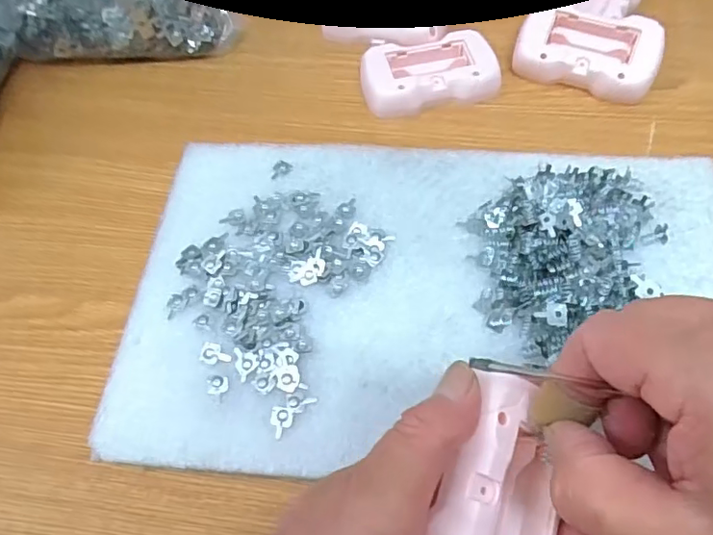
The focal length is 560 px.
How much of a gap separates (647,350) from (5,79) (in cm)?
42.7

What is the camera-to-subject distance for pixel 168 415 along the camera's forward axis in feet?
0.851

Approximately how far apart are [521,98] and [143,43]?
252 millimetres

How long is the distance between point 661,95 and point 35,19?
1.360 ft

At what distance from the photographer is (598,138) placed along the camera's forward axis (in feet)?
1.140

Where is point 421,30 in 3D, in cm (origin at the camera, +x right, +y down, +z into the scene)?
(4.4, -16.0, 38.1)

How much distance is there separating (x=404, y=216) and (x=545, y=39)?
0.159 m

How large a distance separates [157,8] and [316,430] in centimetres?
28.1

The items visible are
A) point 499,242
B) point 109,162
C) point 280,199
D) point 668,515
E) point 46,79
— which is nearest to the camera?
point 668,515

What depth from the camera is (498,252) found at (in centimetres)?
28.5

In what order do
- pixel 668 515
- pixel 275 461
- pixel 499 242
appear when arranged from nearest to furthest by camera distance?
pixel 668 515 < pixel 275 461 < pixel 499 242

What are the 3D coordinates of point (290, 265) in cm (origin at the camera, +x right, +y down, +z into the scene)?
(-3.5, -0.1, 29.7)

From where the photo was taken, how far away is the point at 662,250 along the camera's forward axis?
0.293 m

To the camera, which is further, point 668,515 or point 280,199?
point 280,199

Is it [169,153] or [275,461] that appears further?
[169,153]

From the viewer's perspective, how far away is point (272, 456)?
24.8cm

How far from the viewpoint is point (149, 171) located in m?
0.355

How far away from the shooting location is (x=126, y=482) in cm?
25.4

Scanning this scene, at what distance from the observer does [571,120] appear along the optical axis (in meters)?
0.355

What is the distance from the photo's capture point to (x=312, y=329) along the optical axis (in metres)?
0.278

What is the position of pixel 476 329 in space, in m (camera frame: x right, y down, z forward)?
(0.058, 0.030, 0.274)

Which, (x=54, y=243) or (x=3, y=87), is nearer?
(x=54, y=243)

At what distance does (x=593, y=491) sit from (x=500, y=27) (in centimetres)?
32.4
